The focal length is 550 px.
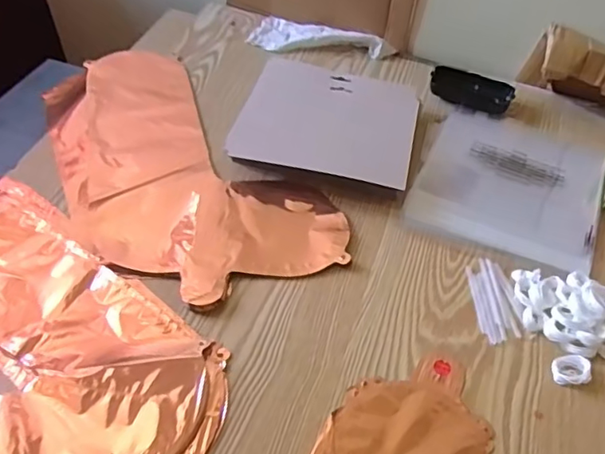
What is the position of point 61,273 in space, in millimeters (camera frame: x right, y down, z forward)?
(-217, 43, 514)

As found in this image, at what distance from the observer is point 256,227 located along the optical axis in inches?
22.34

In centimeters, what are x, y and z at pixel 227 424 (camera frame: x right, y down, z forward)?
(-5.9, 15.7, 43.2)

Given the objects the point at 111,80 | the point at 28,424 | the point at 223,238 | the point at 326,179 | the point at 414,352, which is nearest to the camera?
the point at 28,424

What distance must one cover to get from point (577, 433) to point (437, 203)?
0.279 m

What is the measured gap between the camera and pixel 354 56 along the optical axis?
2.637 feet

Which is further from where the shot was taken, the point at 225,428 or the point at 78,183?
the point at 78,183

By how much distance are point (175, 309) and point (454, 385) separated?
25.6cm

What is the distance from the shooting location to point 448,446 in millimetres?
420

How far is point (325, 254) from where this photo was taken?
54.3cm

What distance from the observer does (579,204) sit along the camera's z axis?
1.991 feet

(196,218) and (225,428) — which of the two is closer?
(225,428)

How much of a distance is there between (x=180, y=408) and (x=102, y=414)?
0.059 metres

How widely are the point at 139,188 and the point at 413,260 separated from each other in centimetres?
29.9

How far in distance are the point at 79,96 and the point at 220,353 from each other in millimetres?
430

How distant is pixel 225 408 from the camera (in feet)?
1.444

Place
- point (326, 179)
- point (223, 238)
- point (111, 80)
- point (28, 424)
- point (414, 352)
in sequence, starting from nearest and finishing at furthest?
point (28, 424)
point (414, 352)
point (223, 238)
point (326, 179)
point (111, 80)

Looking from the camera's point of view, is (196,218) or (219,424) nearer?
(219,424)

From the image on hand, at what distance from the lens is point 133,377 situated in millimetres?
450

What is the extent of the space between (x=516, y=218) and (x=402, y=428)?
0.289 m

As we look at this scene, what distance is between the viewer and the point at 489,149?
66.8 centimetres

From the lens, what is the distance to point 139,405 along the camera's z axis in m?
0.435

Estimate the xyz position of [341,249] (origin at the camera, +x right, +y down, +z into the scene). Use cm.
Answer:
(4.0, 2.3, 54.9)
